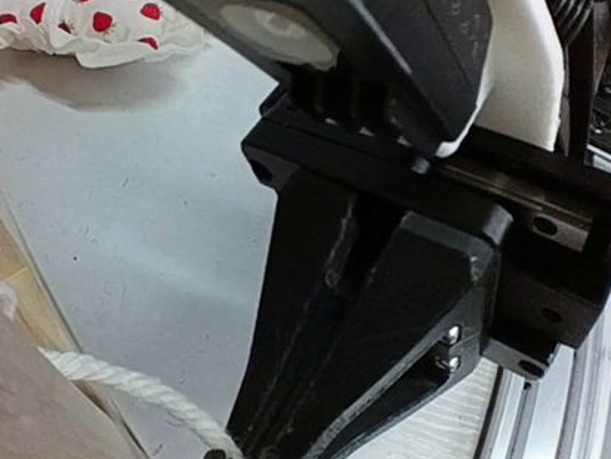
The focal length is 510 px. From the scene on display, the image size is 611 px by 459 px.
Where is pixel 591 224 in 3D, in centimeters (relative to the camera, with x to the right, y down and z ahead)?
(6.0, -0.1, 9.4)

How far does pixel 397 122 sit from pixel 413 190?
38 millimetres

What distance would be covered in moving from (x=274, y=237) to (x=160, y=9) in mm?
309

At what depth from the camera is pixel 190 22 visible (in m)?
0.359

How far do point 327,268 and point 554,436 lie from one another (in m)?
0.215

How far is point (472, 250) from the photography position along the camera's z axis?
9.3 centimetres

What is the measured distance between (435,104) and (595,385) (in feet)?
0.888

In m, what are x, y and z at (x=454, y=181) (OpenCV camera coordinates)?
(0.032, -0.010, 0.106)

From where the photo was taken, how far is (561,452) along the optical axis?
234 mm

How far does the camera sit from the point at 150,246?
28.6 cm

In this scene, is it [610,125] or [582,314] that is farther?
[610,125]

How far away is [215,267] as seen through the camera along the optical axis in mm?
285

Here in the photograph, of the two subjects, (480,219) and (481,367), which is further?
(481,367)

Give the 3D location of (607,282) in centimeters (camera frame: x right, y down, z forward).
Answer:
(6.6, 1.2, 9.7)

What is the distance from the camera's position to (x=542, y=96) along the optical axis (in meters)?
0.087

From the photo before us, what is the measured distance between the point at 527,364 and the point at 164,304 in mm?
194

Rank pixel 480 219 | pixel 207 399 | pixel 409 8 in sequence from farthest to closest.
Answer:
pixel 207 399
pixel 480 219
pixel 409 8

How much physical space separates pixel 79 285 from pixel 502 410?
0.244m

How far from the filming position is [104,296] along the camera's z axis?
26.3 centimetres

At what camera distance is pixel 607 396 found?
0.833 ft

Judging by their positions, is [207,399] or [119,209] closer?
[207,399]

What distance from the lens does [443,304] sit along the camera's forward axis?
0.092 metres

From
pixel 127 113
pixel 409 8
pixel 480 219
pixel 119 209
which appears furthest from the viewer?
pixel 127 113
